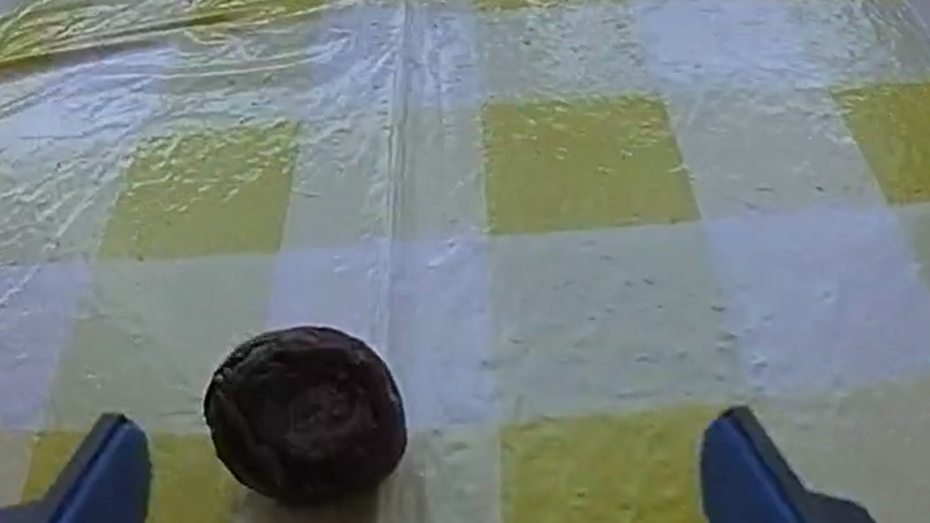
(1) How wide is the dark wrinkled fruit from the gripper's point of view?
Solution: It's about 39 millimeters across.
